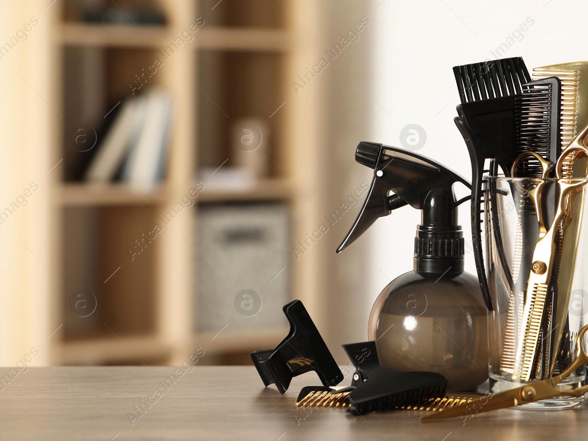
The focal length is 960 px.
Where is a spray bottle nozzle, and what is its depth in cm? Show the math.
Pixel: (414, 192)
Opposite edges: (359, 143), (463, 254)
Apparent span = √((463 − 359)² + (254 − 143)²) = 152 px
Physical span ≈ 10.2 cm
Distance = focal length × physical span ÷ apparent span = 960 × 10.2 ÷ 152 = 64.4 cm
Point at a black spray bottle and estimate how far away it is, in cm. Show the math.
Pixel: (436, 280)
Opposite edges: (398, 148), (450, 389)
Apparent span = √((450 − 398)² + (389 − 148)²) = 247 px
Physical span ≈ 16.4 cm
Distance = focal length × physical span ÷ apparent span = 960 × 16.4 ÷ 247 = 63.7 cm
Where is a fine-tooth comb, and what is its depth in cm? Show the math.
Pixel: (570, 127)
Opposite edges: (562, 368), (575, 61)
Apparent span = √((575 − 562)² + (368 − 61)²) = 307 px
Physical span ≈ 19.2 cm
Distance = focal length × physical span ÷ apparent span = 960 × 19.2 ÷ 307 = 60.0 cm
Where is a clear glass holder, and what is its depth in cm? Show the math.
Pixel: (538, 280)
Opposite edges: (534, 408), (542, 178)
Apparent span = √((542 − 534)² + (408 − 178)²) = 230 px
Physical span ≈ 14.2 cm
Distance = focal length × physical span ÷ apparent span = 960 × 14.2 ÷ 230 = 59.3 cm
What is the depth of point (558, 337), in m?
0.591
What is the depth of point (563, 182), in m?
0.579
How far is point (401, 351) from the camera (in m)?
0.637
